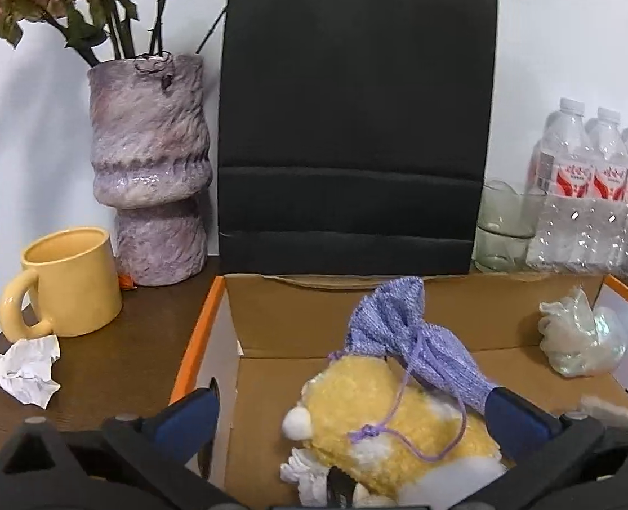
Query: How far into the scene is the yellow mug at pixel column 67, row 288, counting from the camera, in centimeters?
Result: 32.9 centimeters
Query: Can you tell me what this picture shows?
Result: A gripper reaches toward an open cardboard box holding a plush toy, a purple drawstring pouch and crumpled plastic, with a mug, a vase of flowers, a glass and water bottles on the table around it.
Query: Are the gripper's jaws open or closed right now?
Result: Open
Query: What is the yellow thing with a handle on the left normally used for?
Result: Drinking hot beverages
